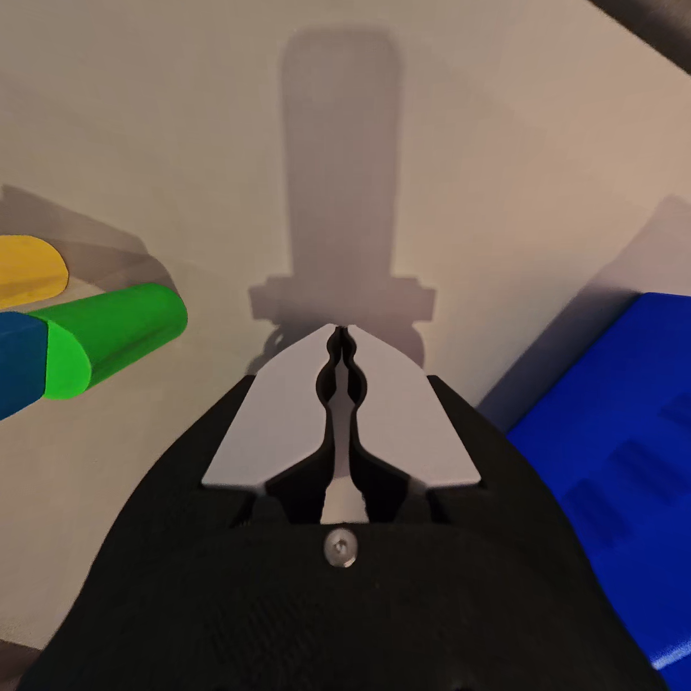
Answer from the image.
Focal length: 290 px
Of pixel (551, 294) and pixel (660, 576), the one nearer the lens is pixel (660, 576).
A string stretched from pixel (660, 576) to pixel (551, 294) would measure 11.1 cm.
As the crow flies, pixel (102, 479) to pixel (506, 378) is 26.7 cm.
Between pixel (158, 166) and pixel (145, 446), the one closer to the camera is pixel (158, 166).
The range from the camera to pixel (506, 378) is 16.1 cm.
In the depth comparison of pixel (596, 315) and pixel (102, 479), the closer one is pixel (596, 315).
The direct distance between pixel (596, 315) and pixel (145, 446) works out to 26.9 cm.
